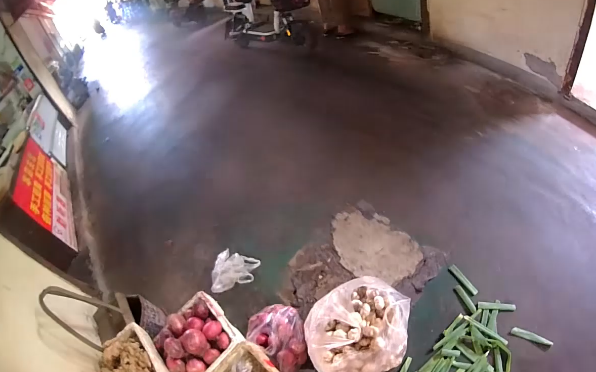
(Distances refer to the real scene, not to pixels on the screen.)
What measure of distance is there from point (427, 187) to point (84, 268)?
226.2 cm

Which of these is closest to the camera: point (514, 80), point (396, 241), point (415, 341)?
point (415, 341)

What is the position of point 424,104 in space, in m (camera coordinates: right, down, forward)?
(0.784, -0.543, 1.830)

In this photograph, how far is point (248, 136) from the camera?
2090mm

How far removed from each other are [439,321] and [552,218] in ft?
2.677

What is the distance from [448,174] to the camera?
1.543 m

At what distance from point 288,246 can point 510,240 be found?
43.75 inches

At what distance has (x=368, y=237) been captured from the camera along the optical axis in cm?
146.2

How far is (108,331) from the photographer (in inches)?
47.64

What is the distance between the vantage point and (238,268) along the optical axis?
151.5cm

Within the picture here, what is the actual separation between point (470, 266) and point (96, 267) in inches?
89.57

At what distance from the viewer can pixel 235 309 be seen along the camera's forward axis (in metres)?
1.391

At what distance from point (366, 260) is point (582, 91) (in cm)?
185.9

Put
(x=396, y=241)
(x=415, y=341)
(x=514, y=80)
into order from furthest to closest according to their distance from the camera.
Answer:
(x=514, y=80), (x=396, y=241), (x=415, y=341)

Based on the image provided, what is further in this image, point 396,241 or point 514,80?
point 514,80

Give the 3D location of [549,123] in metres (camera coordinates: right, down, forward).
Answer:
(1.549, -0.460, 1.465)

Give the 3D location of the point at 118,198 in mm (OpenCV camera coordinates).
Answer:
(-1404, 49, 2121)

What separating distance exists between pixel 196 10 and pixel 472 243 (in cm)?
539.8

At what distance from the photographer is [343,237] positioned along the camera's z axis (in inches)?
58.52

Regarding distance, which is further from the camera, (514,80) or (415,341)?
(514,80)

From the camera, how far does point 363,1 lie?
94.22 inches

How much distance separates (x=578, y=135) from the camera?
135.6 cm
